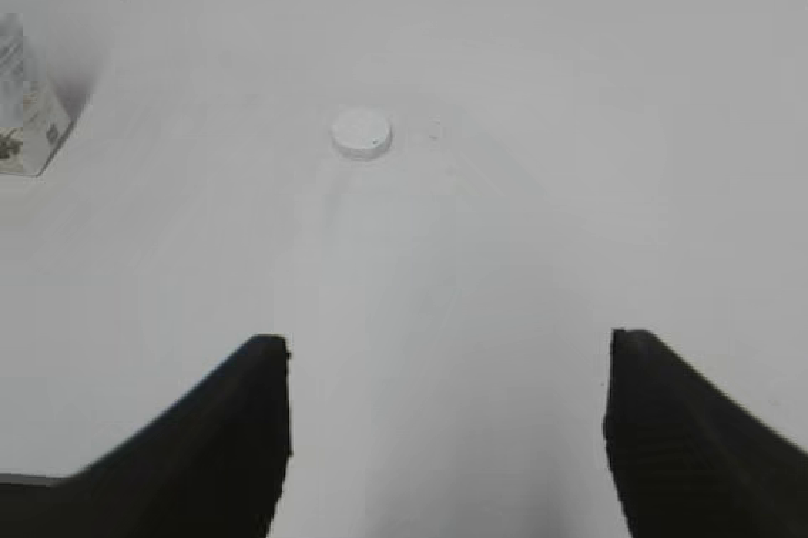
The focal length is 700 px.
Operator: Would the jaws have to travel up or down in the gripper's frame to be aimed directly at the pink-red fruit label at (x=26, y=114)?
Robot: down
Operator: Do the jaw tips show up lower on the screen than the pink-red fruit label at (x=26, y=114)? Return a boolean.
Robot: true
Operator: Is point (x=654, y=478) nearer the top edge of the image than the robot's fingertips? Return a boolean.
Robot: false
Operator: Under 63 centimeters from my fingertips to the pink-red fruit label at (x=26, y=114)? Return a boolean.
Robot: true
